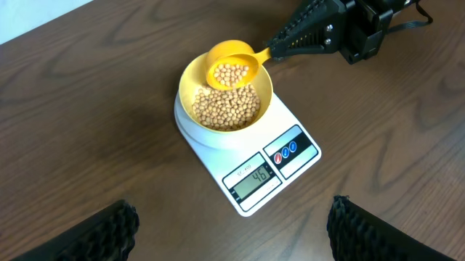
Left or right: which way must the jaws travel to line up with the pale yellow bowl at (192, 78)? Left.
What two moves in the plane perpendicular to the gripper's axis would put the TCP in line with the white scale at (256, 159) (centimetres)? 3 cm right, then 11 cm down.
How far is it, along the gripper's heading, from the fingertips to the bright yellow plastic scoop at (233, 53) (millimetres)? Roughly 212 mm.
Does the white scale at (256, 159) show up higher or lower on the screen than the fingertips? Higher.
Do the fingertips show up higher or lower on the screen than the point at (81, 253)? Higher.
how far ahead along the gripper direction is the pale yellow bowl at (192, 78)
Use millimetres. Roughly 247 mm.
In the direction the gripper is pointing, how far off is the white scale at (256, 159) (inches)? Roughly 8 in.
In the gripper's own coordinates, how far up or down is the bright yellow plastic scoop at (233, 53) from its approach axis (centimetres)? 3 cm up.
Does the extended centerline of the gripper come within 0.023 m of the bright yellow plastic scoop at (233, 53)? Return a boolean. False
